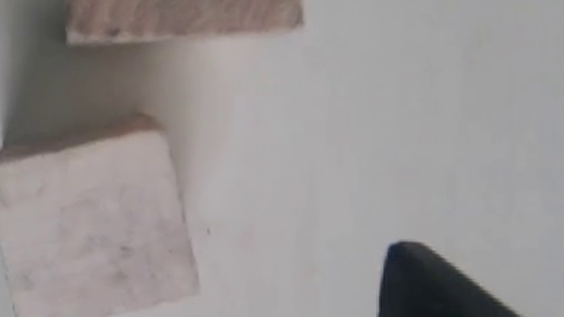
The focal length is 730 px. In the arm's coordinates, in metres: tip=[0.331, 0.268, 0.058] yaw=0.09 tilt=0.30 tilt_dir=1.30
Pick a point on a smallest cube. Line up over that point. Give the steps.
Smallest cube: at (94, 224)
Where the gripper would land: (163, 245)
Offset right in the image ≈ -0.015 m
Offset up in the image ≈ 0.004 m
Image right, in the arm's axes = (cos(yaw), sin(yaw)) = (cos(0.09), sin(0.09)) = (0.996, 0.090)
Image up, in the arm's axes = (-sin(yaw), cos(yaw)) = (-0.090, 0.996)
Move = offset right * image right + offset up * image up = -0.015 * (0.996, 0.090) + 0.004 * (-0.090, 0.996) = (-0.015, 0.003) m
Goal = tip + move = (0.331, 0.268) + (-0.015, 0.003) = (0.316, 0.271) m
Distance to move = sqrt((-0.015)^2 + 0.003^2) = 0.015 m
Lined up before the move (within 0.02 m)? 0.015 < 0.02, so yes
